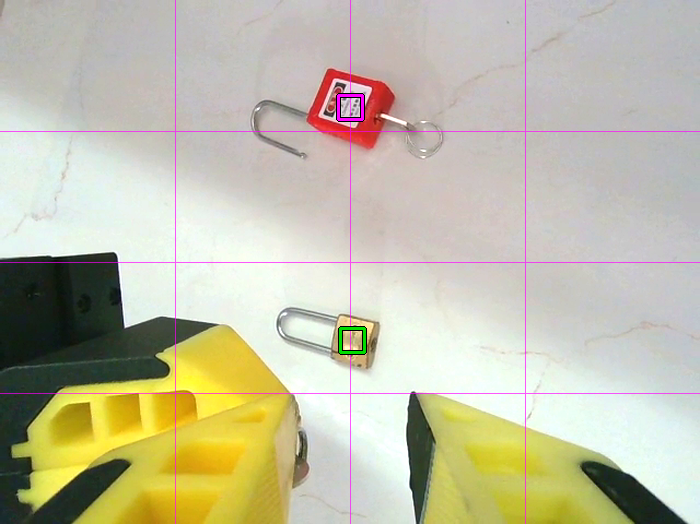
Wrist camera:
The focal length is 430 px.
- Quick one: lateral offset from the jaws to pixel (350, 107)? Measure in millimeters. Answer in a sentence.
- For the fingers to line up with pixel (350, 107), the hand should shift 2 mm left.
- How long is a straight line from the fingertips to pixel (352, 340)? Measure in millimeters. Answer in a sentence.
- Pixel (352, 340) is located 176 mm from the end effector's fingertips.
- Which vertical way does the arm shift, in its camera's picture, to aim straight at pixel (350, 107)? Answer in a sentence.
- For the fingers to point right at pixel (350, 107), the wrist-cam view says move up.
